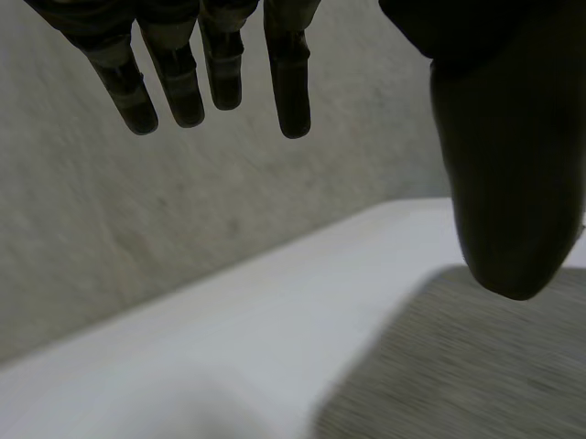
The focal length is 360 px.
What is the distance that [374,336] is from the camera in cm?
34.4

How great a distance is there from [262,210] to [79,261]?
324 millimetres

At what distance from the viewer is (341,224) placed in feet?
2.63

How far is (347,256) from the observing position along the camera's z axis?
0.58 m

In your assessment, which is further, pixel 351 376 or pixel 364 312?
pixel 364 312

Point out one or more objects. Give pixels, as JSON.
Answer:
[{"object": "towel", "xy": [475, 367]}]

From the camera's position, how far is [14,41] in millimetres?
473

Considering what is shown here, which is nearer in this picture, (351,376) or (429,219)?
(351,376)

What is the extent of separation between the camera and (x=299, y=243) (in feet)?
2.36

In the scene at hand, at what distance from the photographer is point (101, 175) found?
0.54 metres

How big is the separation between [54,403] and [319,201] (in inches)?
22.77

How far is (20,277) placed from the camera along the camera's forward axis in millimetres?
478

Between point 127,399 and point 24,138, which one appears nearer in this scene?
point 127,399

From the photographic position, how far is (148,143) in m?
0.58

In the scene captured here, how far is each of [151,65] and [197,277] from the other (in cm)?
36.0

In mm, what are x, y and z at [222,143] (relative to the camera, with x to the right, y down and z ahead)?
(-131, -145, 657)

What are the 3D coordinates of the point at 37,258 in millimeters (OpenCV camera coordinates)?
(-352, 49, 490)

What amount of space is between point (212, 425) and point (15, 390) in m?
0.28
